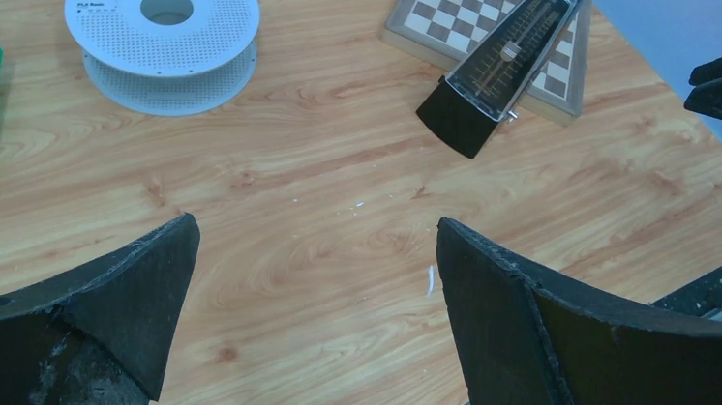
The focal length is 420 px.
If we only count the gripper's forward direction, how far is the spool from the fingertips? Tell me briefly. -> About 36.2 centimeters, forward only.
Do I correct left or right to get aligned with the spool? Answer in a sentence. -> I'd say left.
